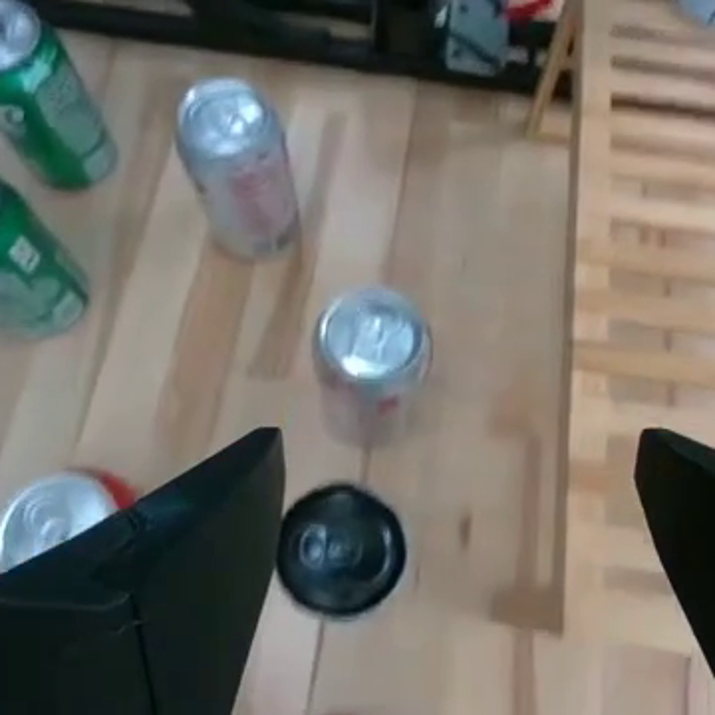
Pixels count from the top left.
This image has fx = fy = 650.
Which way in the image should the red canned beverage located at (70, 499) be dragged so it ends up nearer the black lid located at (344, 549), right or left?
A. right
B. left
A
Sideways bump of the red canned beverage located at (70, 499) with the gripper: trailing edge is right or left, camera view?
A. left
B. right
B
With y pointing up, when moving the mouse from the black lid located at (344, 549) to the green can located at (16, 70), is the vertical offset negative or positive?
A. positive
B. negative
A
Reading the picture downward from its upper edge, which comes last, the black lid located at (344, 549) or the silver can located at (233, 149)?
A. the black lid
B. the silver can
A
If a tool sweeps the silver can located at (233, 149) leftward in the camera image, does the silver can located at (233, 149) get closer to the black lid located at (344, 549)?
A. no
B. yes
A
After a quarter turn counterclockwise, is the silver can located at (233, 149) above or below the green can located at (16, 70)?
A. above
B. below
A
